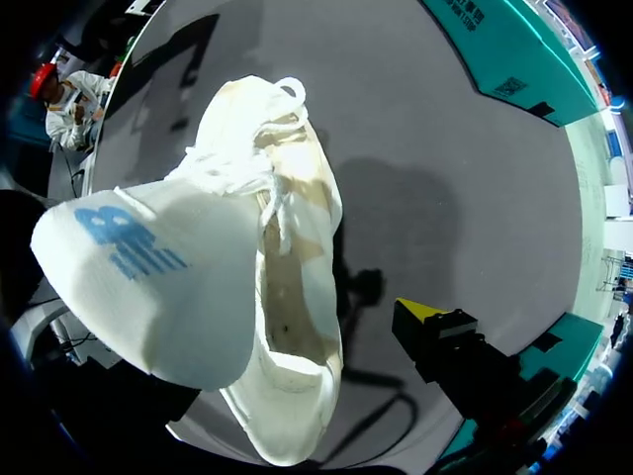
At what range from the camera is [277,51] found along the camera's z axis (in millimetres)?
180

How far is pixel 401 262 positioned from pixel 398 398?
0.591ft

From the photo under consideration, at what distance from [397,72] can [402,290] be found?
23.4cm

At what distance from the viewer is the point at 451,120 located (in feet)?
0.577

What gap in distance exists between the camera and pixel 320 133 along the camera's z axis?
181 mm

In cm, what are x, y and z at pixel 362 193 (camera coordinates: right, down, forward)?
(3.9, -3.1, 18.1)

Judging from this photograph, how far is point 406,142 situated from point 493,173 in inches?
4.71

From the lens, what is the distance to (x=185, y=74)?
18.4cm

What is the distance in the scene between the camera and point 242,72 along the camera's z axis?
182 mm

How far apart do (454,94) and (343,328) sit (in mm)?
292

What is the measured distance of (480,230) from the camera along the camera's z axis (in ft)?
0.579

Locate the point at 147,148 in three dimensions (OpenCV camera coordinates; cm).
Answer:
(-21.9, -10.1, 18.7)

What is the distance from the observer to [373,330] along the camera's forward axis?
0.596ft

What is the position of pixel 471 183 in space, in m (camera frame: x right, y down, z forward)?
(0.162, -0.047, 0.176)

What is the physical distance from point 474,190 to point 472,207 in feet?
0.062

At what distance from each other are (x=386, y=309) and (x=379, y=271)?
3.9 cm

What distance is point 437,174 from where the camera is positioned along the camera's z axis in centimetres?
17.8

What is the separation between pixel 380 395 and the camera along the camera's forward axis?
18.2 cm
